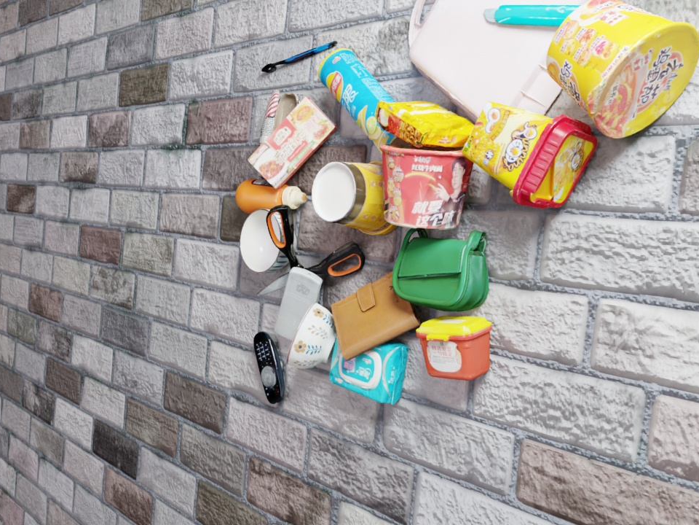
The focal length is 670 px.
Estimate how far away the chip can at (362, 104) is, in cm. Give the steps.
Opposite edges: (326, 56), (395, 138)
True size parallel to the image plane: about 17.0 cm
Size in the image = sqrt((395 - 326)^2 + (138 - 56)^2) = 107 px
Distance from the camera = focal length * true size / size in the image = 670 * 17.0 / 107 = 106.4 cm
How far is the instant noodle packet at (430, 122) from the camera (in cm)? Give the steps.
Opposite edges: (378, 123), (473, 126)
True size parallel to the image plane: about 13.4 cm
Size in the image = sqrt((473 - 378)^2 + (126 - 123)^2) = 95 px
Distance from the camera = focal length * true size / size in the image = 670 * 13.4 / 95 = 94.5 cm
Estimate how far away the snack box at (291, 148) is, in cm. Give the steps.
Opposite edges: (321, 110), (261, 176)
True size parallel to the image plane: about 15.6 cm
Size in the image = sqrt((321 - 261)^2 + (176 - 110)^2) = 89 px
Distance from the camera = focal length * true size / size in the image = 670 * 15.6 / 89 = 117.4 cm
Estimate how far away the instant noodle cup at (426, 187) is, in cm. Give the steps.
Opposite edges: (382, 172), (471, 172)
True size parallel to the image plane: about 12.7 cm
Size in the image = 471 - 382 = 89 px
Distance from the camera = focal length * true size / size in the image = 670 * 12.7 / 89 = 95.6 cm
